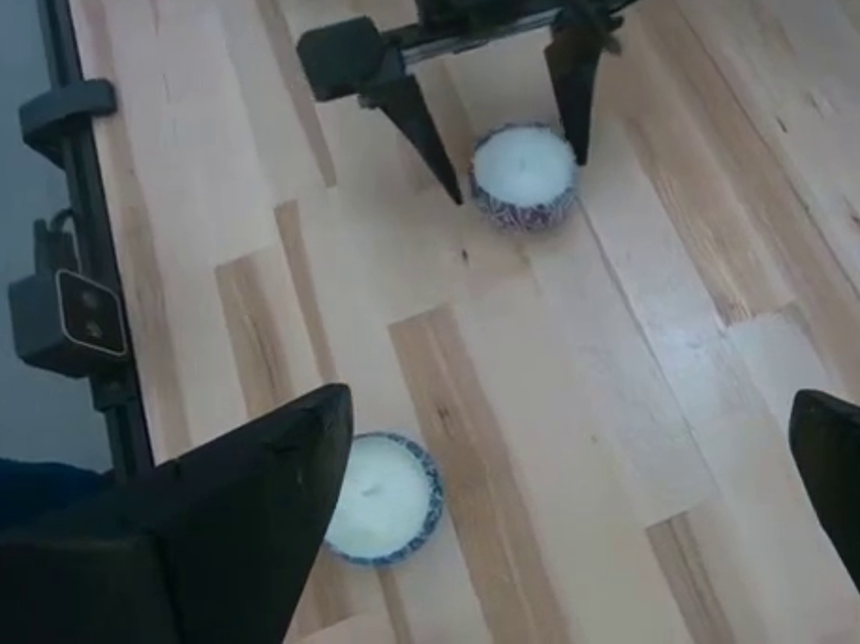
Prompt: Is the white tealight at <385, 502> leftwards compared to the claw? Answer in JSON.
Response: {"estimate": true}

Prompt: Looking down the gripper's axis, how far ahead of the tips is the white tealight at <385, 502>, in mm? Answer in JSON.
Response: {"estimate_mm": 139}

